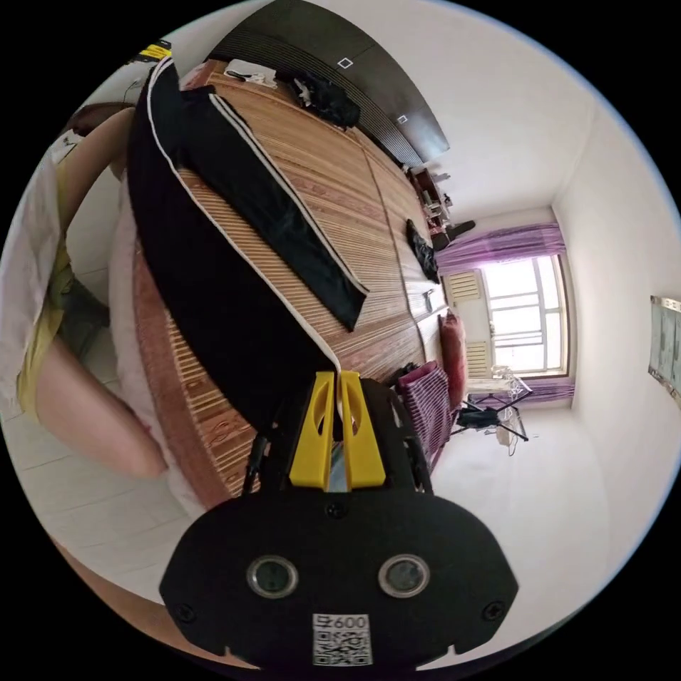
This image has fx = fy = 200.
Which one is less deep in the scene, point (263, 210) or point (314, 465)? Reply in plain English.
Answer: Looks like point (314, 465).
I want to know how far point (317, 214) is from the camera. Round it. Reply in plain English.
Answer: I'd estimate 63 centimeters.
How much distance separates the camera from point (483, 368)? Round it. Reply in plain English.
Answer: The depth is 395 centimeters.
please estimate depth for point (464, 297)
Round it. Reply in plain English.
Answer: The camera is 395 centimeters from point (464, 297).
